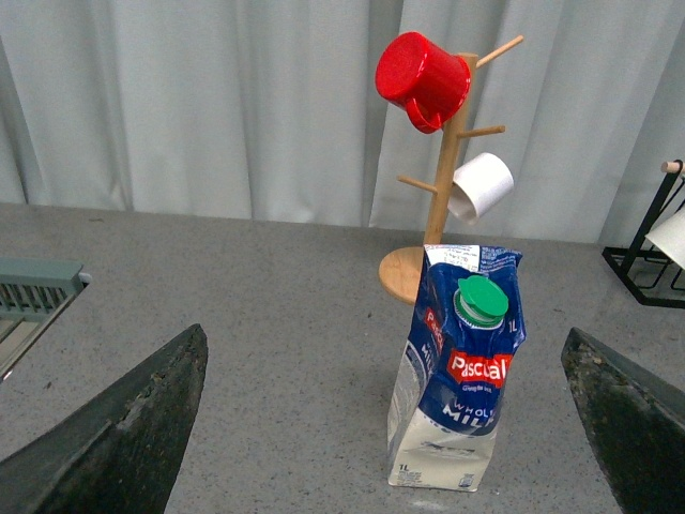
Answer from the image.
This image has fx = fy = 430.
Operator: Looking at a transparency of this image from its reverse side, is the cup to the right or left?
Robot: Left.
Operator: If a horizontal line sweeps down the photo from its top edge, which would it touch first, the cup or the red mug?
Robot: The red mug.
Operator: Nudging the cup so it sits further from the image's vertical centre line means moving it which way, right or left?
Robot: Right.
